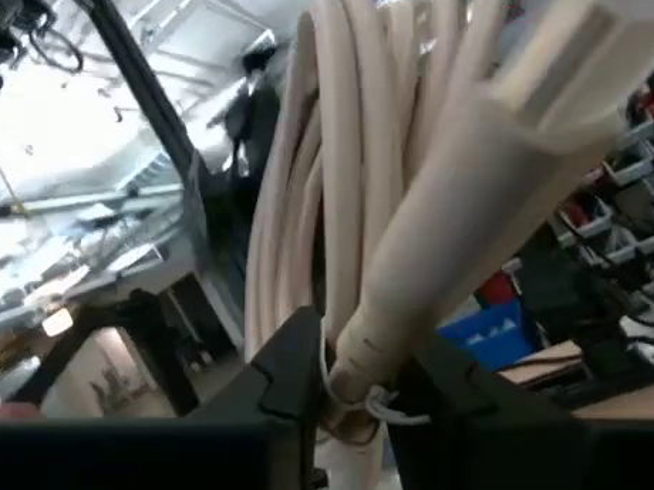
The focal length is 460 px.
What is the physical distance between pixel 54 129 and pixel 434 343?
3964 mm

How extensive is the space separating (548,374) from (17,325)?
4.851 m

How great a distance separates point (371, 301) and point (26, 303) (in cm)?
507.1

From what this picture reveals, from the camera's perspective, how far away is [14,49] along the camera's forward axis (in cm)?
252.8

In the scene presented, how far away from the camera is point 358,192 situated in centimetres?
8.6

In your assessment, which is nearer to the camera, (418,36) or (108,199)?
(418,36)

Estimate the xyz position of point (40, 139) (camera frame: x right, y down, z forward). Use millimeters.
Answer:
(-2181, -800, 3320)

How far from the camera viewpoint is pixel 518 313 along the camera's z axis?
2265 mm

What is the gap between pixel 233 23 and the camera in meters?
3.617

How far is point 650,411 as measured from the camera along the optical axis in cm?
50.2

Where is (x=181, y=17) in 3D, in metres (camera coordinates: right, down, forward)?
(-1.066, -1.656, 3.248)

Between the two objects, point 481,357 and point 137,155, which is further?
point 137,155

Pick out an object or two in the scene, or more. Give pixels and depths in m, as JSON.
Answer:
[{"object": "plug", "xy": [583, 57], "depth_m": 0.048}]

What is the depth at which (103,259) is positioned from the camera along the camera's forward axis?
177.14 inches

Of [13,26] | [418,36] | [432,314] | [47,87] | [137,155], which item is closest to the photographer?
[432,314]

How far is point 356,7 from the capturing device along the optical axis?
0.091m

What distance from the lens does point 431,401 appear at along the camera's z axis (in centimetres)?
6.8

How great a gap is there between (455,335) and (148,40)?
2.901 m
